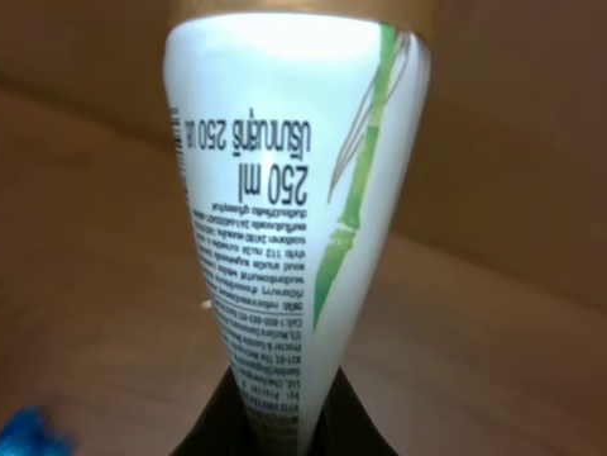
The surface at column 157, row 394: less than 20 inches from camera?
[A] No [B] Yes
[B] Yes
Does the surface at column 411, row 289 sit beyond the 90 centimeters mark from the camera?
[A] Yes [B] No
[B] No
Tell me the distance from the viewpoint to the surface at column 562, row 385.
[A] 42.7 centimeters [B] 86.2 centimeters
[A] 42.7 centimeters
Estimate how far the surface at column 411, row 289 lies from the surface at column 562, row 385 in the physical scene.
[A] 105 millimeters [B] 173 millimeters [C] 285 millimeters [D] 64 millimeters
[B] 173 millimeters
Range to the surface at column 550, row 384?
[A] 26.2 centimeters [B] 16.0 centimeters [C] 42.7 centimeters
[C] 42.7 centimeters
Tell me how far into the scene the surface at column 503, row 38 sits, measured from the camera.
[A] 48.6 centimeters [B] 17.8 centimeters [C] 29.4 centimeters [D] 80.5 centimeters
[C] 29.4 centimeters
